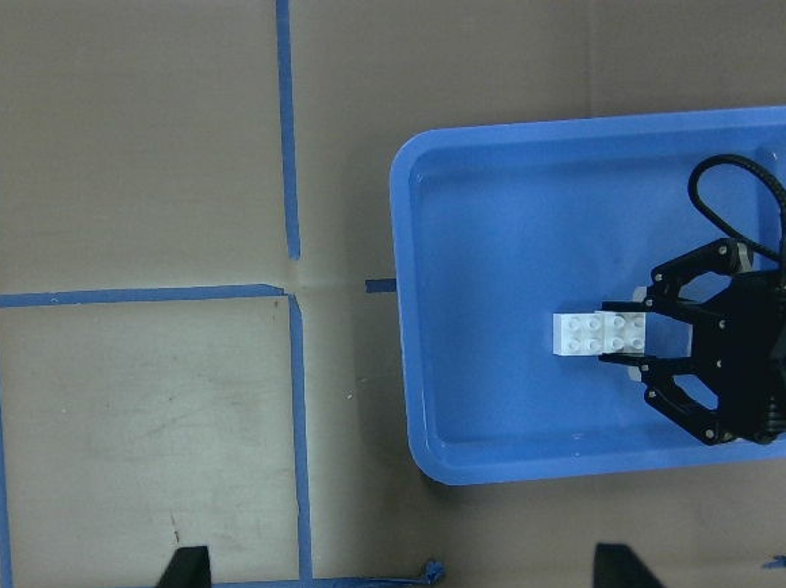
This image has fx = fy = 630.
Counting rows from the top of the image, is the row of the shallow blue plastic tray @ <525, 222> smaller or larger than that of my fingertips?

Smaller.

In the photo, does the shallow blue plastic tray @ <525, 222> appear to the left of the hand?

No

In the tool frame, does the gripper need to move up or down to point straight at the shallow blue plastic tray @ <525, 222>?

Up.

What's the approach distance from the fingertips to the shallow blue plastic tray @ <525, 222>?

About 351 millimetres.

